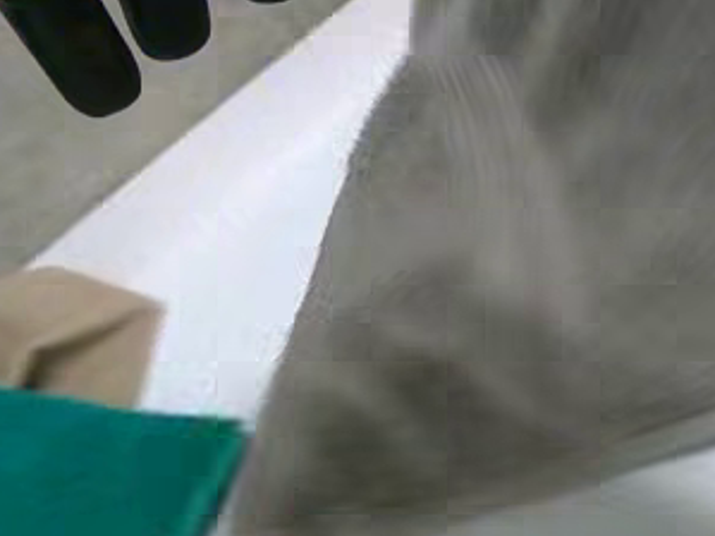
Pixel (x=309, y=254) is how far from the camera? Round it. Answer in a sentence.
Pixel (x=309, y=254) sits about 0.34 m away.
What's the distance from my viewpoint to pixel (x=309, y=321)? Round it. Answer in a sentence.
The camera is 0.30 m from pixel (x=309, y=321).
Which object, pixel (x=77, y=486) or pixel (x=17, y=300), has more distance to the camera? Answer in a sentence.
Pixel (x=17, y=300) is the more distant one.
Depth of pixel (x=182, y=532) from the viewer? Round it. Answer in a sentence.
It's 0.23 m away.
So how far away from us is pixel (x=254, y=520) in this picture? Round it. Answer in a sentence.
I'd estimate 0.23 m.
From this vantage point, how far off is pixel (x=104, y=470)? Round it. Tell me briefly.
Maybe 0.26 m.
Tell me how far it is between pixel (x=309, y=321) and pixel (x=104, y=470). Round it. Tell me briefly.
About 0.08 m, straight-line.
